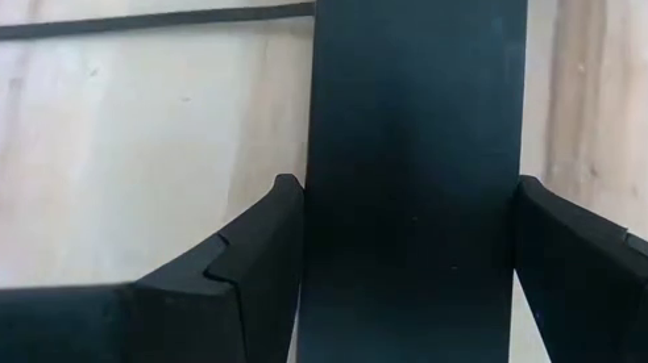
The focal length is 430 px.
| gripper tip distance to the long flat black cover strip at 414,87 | 3 centimetres |
